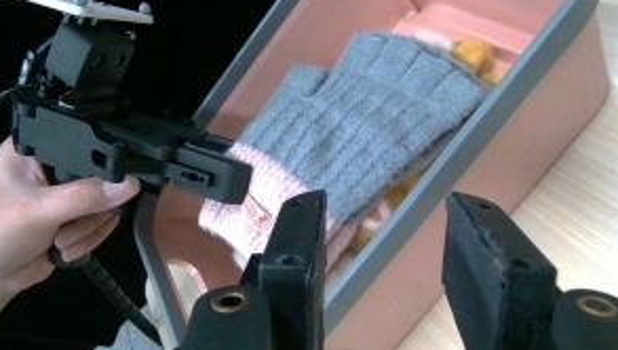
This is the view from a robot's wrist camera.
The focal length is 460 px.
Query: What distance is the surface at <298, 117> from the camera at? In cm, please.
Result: 27.2 cm
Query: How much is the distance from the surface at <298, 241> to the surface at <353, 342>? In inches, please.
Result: 6.1 in
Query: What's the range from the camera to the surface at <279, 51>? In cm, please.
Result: 32.4 cm
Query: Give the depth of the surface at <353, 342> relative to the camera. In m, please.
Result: 0.216 m
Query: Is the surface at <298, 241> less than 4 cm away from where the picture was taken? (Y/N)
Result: N
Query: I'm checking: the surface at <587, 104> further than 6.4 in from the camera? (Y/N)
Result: Y
